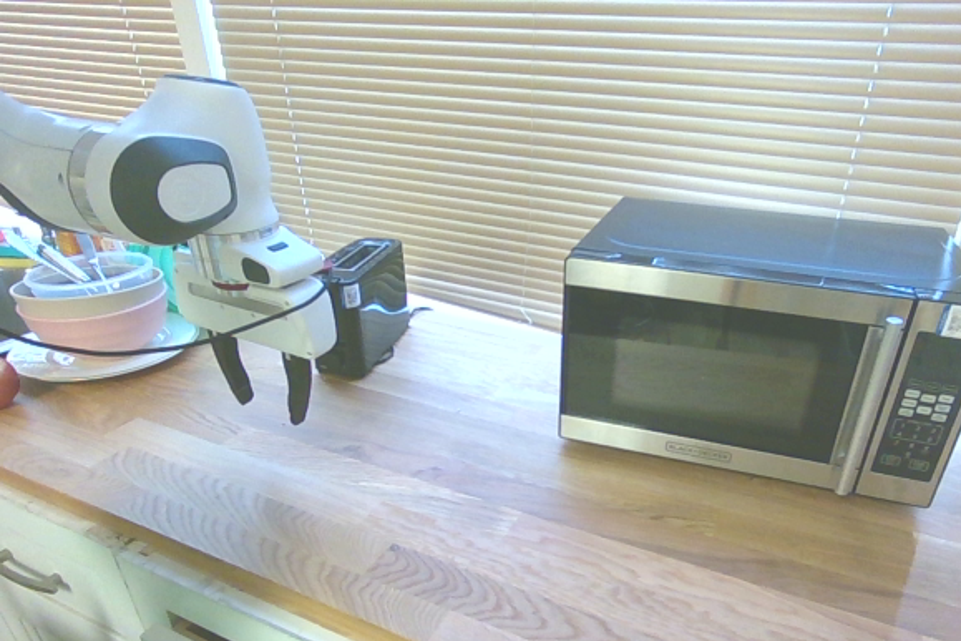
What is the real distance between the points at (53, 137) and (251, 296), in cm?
20.0
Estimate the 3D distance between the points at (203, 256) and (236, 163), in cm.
10.1
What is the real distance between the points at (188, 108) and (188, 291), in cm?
21.9
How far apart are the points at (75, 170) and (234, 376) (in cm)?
28.2
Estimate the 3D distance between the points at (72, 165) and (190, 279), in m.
0.194
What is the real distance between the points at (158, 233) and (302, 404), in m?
0.246
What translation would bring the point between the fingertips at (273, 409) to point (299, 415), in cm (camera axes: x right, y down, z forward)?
4.1, 0.7, -2.8
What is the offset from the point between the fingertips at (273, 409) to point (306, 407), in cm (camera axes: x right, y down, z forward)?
4.6, -0.2, -2.4
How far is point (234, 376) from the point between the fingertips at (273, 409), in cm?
5.6
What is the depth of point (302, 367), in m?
0.697
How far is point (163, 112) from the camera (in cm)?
52.8
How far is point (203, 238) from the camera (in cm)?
61.1
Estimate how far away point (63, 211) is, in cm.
53.4
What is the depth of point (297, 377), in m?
0.697
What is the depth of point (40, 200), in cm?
53.5
